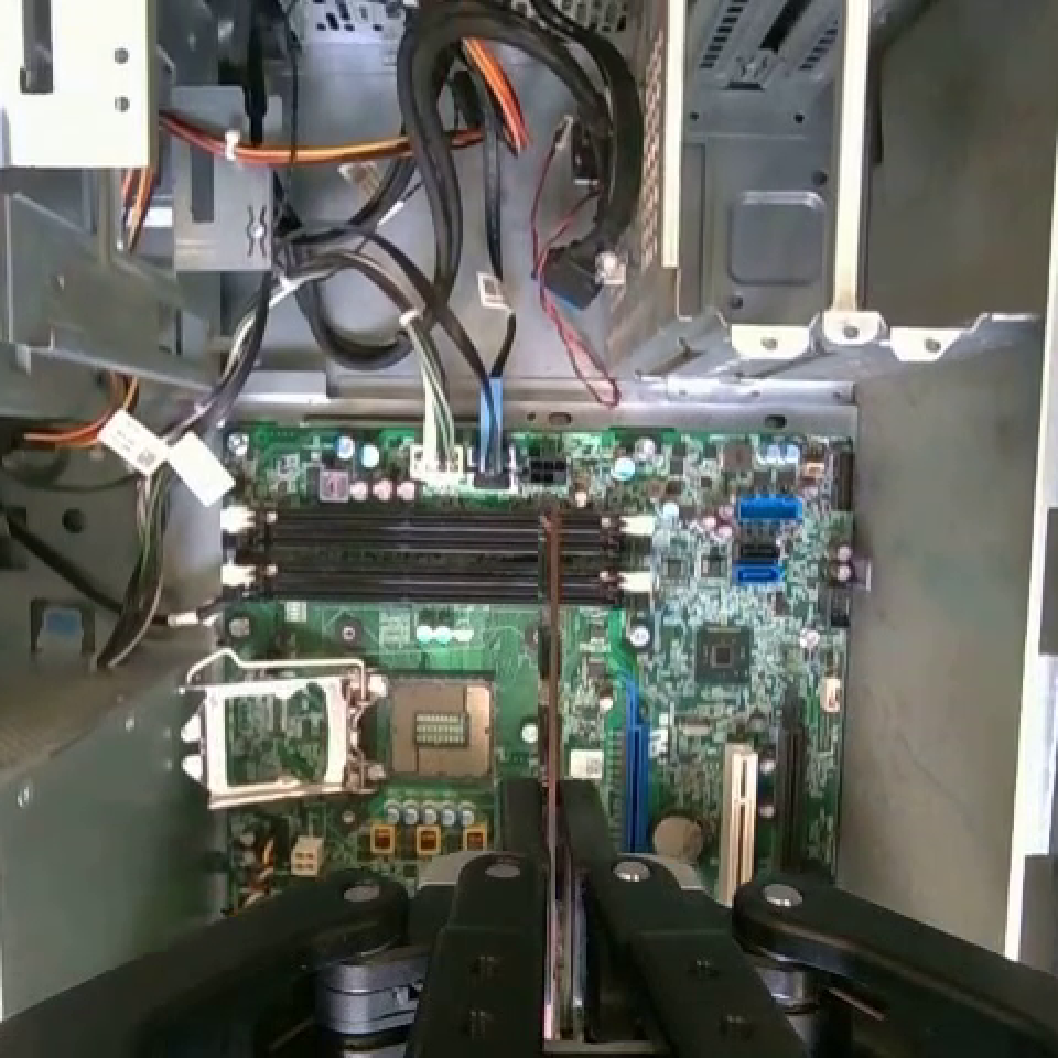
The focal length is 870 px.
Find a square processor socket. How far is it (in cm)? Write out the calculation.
Location: (444, 717)
Edge pixels: (391, 727), (490, 727)
Size in pixels = 490 - 391 = 99 px
Physical size ≈ 3.9 cm
Distance = focal length * physical size / size in pixels = 870 * 3.9 / 99 = 34.3 cm
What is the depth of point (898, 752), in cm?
30.4
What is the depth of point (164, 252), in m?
0.334
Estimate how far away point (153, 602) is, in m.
0.339
